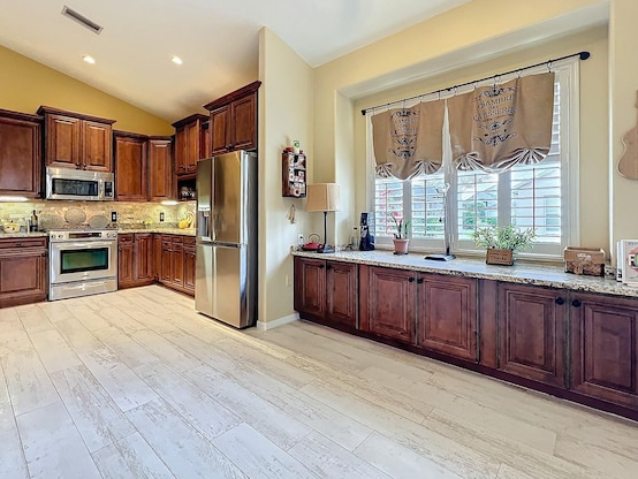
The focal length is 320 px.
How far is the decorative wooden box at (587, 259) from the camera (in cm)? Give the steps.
Opposite edges: (563, 260), (605, 262)
Real span ≈ 30.9 cm
Span in the image = √((605 − 563)² + (262 − 260)²) = 42 px
Depth = focal length × real span / span in the image = 320 × 30.9 / 42 = 235.4 cm
